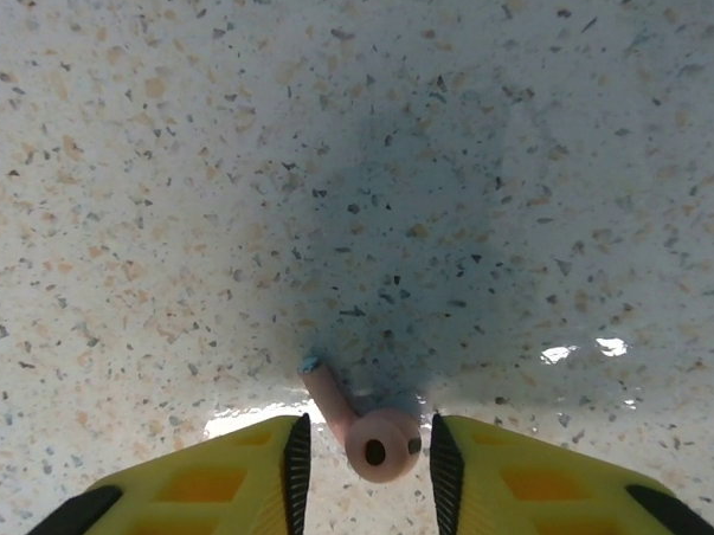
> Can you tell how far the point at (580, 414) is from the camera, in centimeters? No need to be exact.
About 10 centimeters from the camera.
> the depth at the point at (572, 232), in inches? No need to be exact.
Somewhere near 4 inches.
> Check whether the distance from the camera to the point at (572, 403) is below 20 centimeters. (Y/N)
Y.
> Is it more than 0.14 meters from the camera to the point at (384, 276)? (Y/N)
N.
